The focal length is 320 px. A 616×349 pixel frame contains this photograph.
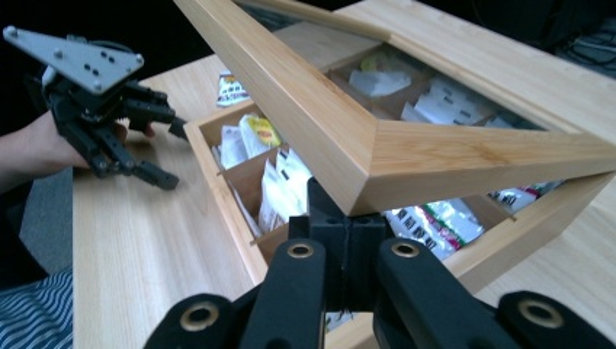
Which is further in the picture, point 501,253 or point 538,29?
point 538,29

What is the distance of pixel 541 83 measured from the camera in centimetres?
37.7

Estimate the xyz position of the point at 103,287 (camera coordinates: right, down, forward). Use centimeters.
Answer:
(-17.5, 9.7, 27.0)

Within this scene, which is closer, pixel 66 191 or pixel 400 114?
pixel 400 114

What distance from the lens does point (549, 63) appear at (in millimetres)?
402

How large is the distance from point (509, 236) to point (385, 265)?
146 millimetres

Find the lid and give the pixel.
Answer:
(378, 153)

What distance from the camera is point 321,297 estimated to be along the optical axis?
0.056m

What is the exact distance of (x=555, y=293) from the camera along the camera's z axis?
0.222 metres

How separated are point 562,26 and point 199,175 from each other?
1785 millimetres

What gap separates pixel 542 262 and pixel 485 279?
61mm

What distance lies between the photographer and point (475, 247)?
17.3cm

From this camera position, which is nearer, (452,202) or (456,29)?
(452,202)

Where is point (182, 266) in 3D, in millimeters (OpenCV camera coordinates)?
(-109, 80, 273)

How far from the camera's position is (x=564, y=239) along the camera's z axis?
0.247m

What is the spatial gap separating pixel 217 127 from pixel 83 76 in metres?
0.111

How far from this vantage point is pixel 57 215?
3.845ft

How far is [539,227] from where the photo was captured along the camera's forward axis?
0.189 m
